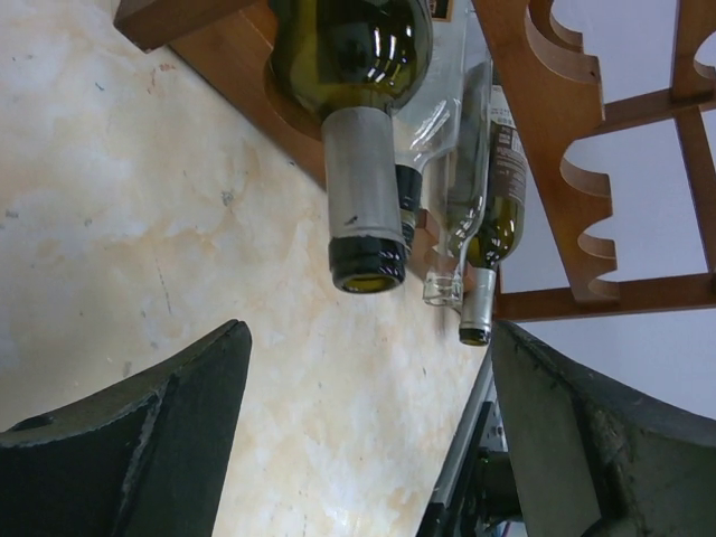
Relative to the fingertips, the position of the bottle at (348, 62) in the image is higher.
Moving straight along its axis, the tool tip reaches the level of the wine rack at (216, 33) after 10 cm.
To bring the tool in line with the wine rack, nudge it left.
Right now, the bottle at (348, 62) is 10 cm from the gripper tips.
